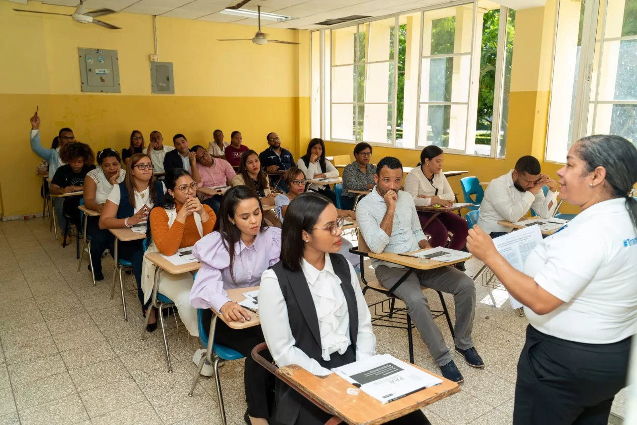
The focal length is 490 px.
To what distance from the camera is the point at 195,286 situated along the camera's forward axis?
2.43 m

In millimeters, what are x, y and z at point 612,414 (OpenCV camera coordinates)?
(1309, 898, 2164)

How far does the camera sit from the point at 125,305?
3990 millimetres

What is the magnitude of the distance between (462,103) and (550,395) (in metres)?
6.62

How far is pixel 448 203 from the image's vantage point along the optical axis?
4758 millimetres

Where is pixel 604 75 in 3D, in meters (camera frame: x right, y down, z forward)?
(3.50, -1.67, 5.95)

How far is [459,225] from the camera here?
5023 mm

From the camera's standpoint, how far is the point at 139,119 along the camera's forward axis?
854 centimetres

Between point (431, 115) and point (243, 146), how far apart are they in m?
3.43

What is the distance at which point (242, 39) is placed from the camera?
30.3ft

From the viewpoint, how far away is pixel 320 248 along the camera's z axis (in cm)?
196

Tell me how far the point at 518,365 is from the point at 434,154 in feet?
11.6

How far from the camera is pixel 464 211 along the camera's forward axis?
727 centimetres

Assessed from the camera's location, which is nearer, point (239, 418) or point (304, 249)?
point (304, 249)

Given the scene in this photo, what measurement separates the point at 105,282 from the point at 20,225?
3.49 meters

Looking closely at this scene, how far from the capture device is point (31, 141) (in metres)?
7.13

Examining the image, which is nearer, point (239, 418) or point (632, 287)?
point (632, 287)

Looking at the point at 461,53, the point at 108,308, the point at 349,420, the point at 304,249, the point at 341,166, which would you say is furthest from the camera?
the point at 341,166

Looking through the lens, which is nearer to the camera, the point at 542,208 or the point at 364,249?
the point at 364,249

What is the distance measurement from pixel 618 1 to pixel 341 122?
5.43m

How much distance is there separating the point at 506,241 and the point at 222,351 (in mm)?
1446

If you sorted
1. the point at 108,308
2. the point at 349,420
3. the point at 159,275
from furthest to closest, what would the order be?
1. the point at 108,308
2. the point at 159,275
3. the point at 349,420

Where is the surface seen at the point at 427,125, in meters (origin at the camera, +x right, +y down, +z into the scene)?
(1.85, -1.48, 8.23)
